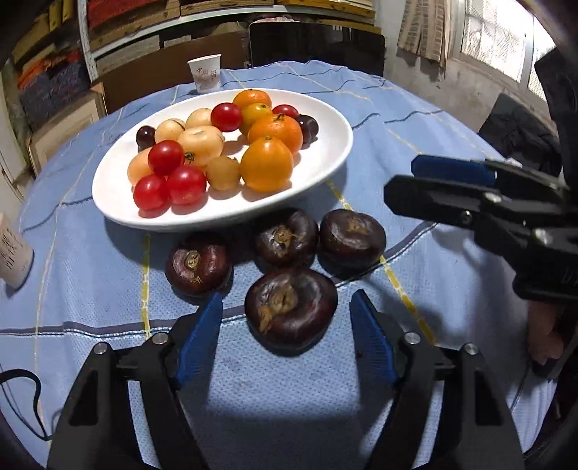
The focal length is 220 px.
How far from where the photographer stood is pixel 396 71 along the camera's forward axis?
1.168 m

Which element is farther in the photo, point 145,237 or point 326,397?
point 145,237

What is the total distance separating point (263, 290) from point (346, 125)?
164 mm

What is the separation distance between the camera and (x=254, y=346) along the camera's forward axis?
10.8cm

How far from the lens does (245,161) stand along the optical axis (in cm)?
14.2

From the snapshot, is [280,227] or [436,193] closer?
[436,193]

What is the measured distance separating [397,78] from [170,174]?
182.3cm

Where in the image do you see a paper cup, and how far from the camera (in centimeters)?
(205, 73), 34.4 centimeters

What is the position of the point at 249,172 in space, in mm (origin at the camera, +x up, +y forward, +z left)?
(44, 143, 25)

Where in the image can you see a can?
[13,253]

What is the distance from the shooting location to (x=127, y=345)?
3.95 inches

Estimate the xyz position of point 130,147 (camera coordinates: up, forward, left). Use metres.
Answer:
(0.107, 0.198, 0.183)

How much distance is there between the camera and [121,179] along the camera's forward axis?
0.567 feet

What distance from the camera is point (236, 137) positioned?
8.69 inches

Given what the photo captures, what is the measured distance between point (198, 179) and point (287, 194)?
0.226 ft

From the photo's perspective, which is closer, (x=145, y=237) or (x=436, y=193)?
(x=436, y=193)

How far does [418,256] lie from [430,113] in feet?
1.126

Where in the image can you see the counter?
[90, 289]

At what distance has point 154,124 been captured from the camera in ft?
0.730

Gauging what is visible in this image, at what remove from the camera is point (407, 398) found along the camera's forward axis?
44 mm

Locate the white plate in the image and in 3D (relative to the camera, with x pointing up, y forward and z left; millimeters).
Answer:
(116, 195), at (37, 150, 148)
